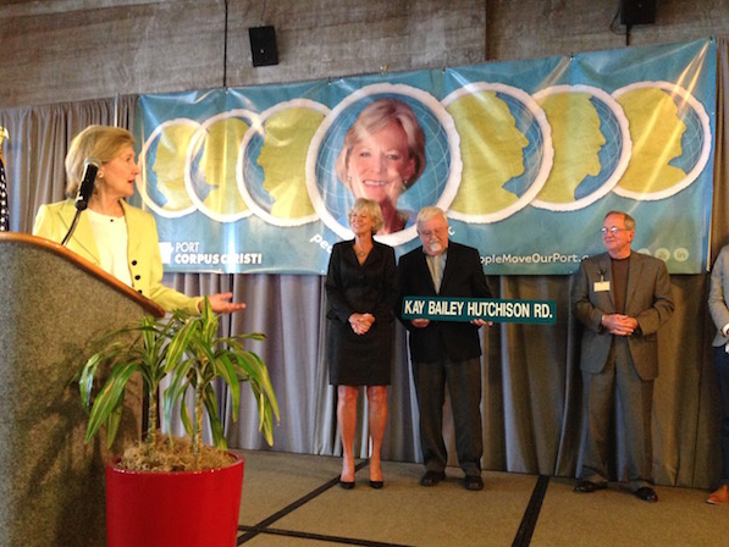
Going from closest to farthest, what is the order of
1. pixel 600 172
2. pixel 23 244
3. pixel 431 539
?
1. pixel 23 244
2. pixel 431 539
3. pixel 600 172

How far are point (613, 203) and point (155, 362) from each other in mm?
3187

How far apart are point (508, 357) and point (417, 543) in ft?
5.94

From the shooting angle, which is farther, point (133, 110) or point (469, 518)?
point (133, 110)

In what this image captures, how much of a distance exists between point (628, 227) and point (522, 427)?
141cm

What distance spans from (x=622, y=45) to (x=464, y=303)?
6.75 feet

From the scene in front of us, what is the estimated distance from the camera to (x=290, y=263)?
504cm

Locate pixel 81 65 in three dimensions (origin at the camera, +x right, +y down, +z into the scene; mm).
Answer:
(-2299, -1689, 5877)

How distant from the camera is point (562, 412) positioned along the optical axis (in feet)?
14.7

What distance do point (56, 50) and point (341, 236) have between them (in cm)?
302

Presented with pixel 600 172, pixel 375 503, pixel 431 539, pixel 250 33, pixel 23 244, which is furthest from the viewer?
pixel 250 33

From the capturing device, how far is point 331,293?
4.15 metres

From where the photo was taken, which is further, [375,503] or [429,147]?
[429,147]

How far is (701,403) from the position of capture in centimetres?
420

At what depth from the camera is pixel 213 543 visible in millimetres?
1906

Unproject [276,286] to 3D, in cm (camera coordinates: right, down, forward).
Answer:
(-63, 9, 520)

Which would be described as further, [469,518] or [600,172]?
[600,172]

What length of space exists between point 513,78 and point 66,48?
368 centimetres

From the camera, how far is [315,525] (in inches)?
127

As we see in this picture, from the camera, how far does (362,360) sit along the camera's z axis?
4.05 meters

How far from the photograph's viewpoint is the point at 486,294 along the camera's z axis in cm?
420

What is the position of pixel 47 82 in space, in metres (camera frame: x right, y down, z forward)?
(-2.61, -1.57, 5.95)

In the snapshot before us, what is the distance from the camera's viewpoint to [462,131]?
15.4 ft
